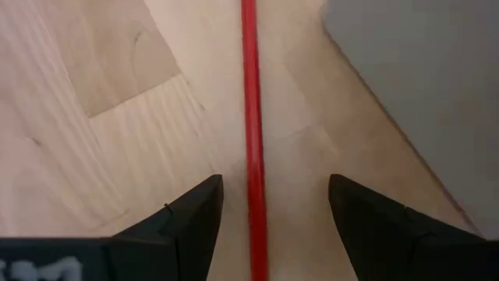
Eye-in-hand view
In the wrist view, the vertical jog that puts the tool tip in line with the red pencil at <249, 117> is 26 mm up.
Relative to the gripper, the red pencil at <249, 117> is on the left.
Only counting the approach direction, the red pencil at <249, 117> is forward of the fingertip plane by 15 mm.
